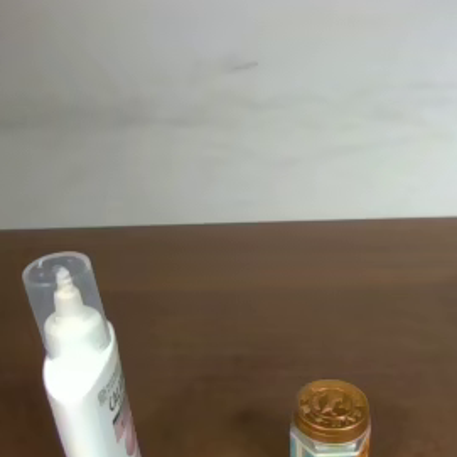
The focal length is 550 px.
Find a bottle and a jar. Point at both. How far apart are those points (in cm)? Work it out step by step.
Bottle: pixel (83, 373), depth ≈ 24.0 cm
Jar: pixel (331, 419), depth ≈ 28.2 cm
Difference across the image ≈ 11.8 cm
Depth difference = 28.2 − 24.0 = 4.2 cm
Distance = √(difference across the image² + depth difference²) = √(11.8² + 4.2²) = 12.5 cm
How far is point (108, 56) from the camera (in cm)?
54.0
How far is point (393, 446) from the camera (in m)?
0.329
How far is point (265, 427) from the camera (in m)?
0.345
